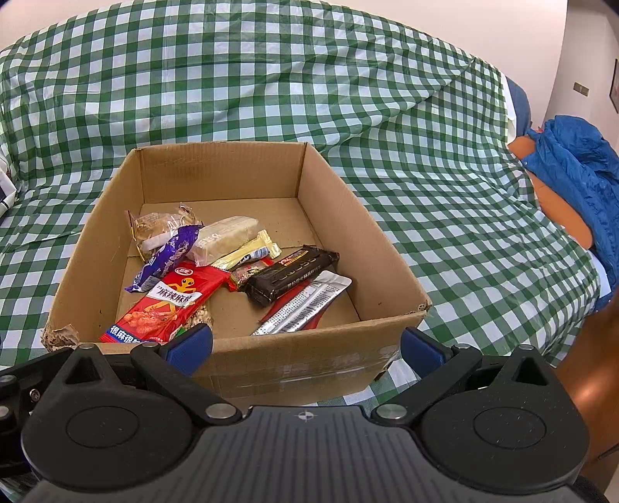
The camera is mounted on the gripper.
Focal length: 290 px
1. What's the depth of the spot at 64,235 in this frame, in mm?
Approximately 376 millimeters
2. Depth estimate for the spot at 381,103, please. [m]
Approximately 0.649 meters
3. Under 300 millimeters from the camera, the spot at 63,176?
No
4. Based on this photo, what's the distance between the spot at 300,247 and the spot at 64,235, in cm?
Approximately 41.7 centimeters
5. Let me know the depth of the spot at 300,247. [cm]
Approximately 39.9 centimeters
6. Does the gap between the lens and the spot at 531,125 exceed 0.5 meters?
Yes
